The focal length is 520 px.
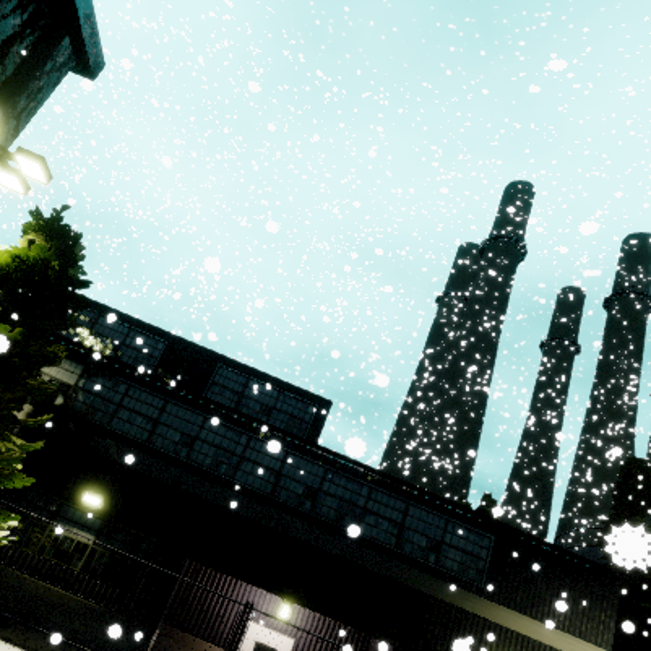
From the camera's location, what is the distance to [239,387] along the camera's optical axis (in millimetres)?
18710

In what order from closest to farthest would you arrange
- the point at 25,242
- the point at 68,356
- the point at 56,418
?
the point at 25,242 → the point at 56,418 → the point at 68,356

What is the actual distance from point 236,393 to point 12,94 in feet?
36.0

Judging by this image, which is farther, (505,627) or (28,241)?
(505,627)

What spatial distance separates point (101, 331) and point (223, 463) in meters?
7.63

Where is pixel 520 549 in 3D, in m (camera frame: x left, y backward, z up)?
(-5.66, -15.08, -6.70)

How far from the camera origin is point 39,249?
11.2 meters

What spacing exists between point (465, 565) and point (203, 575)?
7.72 metres

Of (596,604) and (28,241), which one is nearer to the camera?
(28,241)

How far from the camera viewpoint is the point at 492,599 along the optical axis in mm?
14245

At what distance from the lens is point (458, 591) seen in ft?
46.4

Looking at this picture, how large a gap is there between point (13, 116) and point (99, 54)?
145 inches

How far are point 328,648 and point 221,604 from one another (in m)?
3.47

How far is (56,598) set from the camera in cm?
1184

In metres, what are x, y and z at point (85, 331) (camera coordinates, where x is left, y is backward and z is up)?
(8.84, -18.36, -0.36)

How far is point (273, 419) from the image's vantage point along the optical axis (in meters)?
18.4

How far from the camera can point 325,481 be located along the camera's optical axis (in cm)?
1486

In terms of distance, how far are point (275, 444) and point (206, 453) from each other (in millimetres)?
11607

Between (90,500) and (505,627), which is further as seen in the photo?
(505,627)

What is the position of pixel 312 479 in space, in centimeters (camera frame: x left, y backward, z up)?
(44, -1479, -463)

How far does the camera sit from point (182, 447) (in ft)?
47.2

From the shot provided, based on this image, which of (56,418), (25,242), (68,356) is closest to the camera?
(25,242)

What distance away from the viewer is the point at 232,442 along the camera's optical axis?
1477 centimetres
